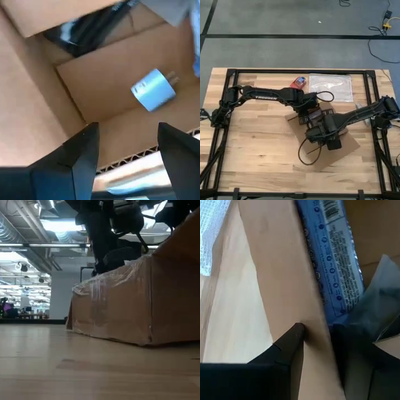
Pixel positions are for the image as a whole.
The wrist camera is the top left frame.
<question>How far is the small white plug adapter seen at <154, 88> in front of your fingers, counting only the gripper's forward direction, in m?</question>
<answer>0.136 m ahead.</answer>
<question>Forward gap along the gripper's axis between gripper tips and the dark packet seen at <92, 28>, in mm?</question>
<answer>123 mm ahead.</answer>
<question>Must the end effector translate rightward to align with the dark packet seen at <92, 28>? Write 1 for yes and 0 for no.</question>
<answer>0</answer>
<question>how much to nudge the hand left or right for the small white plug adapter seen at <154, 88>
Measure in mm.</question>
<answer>It's 45 mm to the right.</answer>
